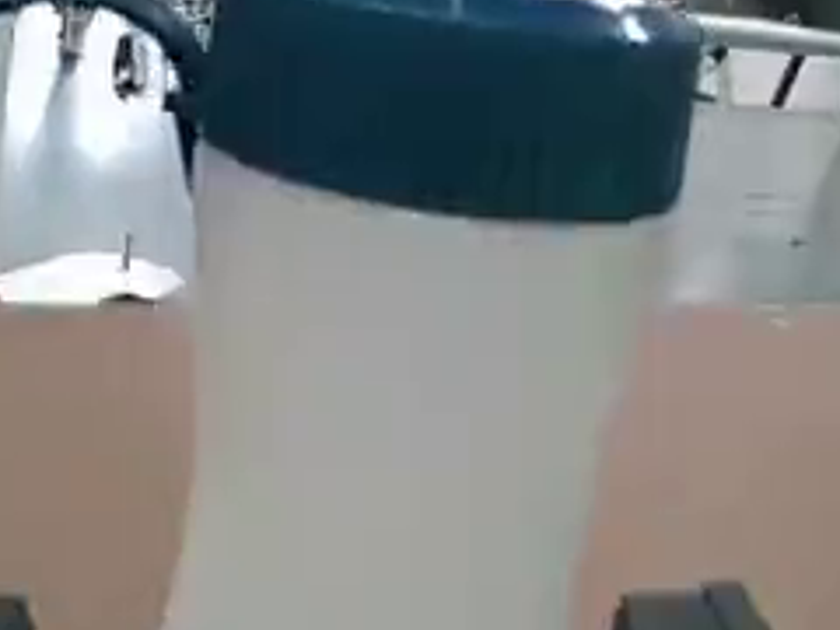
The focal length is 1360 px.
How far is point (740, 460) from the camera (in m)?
0.43
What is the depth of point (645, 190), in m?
0.13
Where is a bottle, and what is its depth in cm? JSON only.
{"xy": [376, 383], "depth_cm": 12.4}
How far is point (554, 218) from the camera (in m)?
0.12
